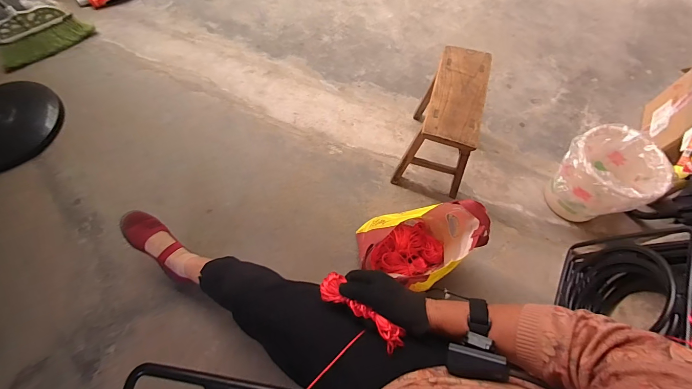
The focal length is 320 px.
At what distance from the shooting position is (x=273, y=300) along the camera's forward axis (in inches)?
24.49

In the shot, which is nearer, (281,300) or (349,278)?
(349,278)

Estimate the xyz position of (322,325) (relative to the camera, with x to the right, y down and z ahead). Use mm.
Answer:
(-42, 229, 561)

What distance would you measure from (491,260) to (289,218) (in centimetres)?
63.9

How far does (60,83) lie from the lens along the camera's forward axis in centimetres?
134.9

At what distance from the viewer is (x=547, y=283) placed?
92.3cm

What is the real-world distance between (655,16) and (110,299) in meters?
2.33

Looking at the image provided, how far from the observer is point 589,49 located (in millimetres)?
1311

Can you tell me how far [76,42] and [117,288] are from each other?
1.14 metres

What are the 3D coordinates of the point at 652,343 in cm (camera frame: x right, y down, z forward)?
(30.0, 14.6, 31.3)

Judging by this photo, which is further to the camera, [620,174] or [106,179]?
[106,179]

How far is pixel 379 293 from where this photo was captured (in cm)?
47.0

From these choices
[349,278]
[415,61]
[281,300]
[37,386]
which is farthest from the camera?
[415,61]

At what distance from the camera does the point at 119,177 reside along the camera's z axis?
1158mm

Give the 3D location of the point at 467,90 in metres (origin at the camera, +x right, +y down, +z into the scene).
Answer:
(0.335, -0.287, 0.884)

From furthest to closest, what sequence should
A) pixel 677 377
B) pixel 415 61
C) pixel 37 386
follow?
pixel 415 61 > pixel 37 386 > pixel 677 377

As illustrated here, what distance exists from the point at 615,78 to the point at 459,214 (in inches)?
39.49

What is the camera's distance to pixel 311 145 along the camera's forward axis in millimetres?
1169

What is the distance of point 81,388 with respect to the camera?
2.924ft

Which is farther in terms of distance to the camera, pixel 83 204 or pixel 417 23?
pixel 417 23

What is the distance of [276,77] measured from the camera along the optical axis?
52.24 inches

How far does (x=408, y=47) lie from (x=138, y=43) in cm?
119.0

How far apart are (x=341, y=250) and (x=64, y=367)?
835 millimetres
